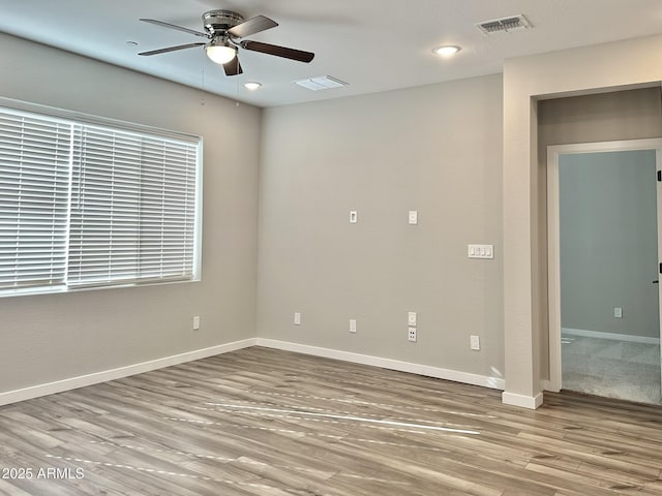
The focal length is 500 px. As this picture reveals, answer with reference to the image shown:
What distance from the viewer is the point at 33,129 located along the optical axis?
3.90 meters

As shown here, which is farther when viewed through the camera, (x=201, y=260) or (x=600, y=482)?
(x=201, y=260)

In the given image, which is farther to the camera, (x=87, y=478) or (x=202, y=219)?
(x=202, y=219)

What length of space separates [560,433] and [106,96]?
176 inches

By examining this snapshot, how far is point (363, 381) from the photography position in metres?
4.50

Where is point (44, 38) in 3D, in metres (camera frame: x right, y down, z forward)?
(-2.18, -1.60, 3.79)

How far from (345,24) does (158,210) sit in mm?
2600

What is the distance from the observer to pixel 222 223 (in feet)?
18.2

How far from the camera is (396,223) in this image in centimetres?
496

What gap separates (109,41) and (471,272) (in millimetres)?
3562

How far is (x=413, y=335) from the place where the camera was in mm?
4836

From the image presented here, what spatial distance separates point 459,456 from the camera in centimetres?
294

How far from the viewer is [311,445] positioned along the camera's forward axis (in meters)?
3.07

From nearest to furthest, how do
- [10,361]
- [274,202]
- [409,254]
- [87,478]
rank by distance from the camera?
[87,478] < [10,361] < [409,254] < [274,202]

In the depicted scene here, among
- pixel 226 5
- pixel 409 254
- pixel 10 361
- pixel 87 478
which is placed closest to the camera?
pixel 87 478

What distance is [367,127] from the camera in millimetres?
5156

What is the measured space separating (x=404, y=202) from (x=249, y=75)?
190 cm

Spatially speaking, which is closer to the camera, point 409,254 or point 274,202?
point 409,254

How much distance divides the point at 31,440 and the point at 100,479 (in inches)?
31.5

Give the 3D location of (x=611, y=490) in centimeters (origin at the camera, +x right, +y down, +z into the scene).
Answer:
(144, 124, 255)

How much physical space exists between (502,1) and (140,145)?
10.9ft

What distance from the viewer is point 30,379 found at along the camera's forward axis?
3891 mm

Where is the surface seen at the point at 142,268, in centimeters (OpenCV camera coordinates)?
(-179, 19, 472)
